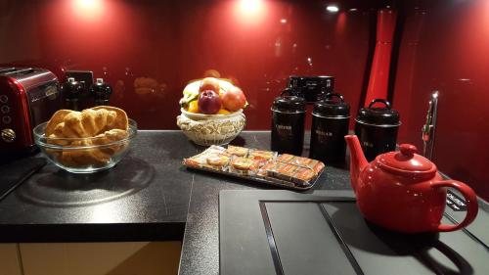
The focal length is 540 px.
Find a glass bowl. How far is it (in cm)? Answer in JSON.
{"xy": [84, 150], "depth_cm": 125.4}
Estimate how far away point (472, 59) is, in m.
1.252
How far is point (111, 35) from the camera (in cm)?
158.3
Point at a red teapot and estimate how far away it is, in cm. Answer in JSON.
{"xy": [404, 190], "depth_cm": 95.5}
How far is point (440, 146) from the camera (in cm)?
136.5
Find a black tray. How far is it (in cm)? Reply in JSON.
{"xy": [263, 179], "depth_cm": 125.3}
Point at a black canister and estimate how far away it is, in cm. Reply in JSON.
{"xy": [330, 129], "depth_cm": 137.0}
